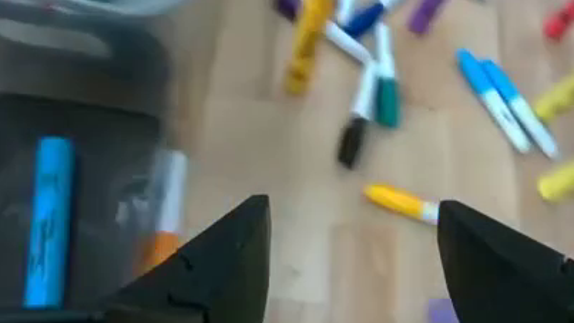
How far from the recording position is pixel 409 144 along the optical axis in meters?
0.319

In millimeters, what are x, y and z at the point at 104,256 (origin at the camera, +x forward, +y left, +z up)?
(269, 102, -53)

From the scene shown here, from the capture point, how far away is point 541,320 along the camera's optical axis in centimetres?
6.5

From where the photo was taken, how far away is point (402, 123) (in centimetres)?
32.4

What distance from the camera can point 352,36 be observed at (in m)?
0.340

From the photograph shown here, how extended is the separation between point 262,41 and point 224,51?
0.029 m

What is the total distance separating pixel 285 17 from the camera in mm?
344

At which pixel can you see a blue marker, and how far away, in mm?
(44, 219), 258 mm

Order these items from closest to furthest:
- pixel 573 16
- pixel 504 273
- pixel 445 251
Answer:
pixel 504 273
pixel 445 251
pixel 573 16

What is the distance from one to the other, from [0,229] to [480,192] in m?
0.296

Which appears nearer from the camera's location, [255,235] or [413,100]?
[255,235]

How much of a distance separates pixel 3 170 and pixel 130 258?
0.092 meters

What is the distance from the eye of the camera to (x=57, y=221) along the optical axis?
0.260 m

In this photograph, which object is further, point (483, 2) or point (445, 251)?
point (483, 2)

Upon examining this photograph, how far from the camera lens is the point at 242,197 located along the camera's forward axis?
29.2cm

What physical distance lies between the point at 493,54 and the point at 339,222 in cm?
19.2

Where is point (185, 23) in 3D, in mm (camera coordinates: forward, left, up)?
(287, 62, 86)

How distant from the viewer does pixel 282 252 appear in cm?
28.3
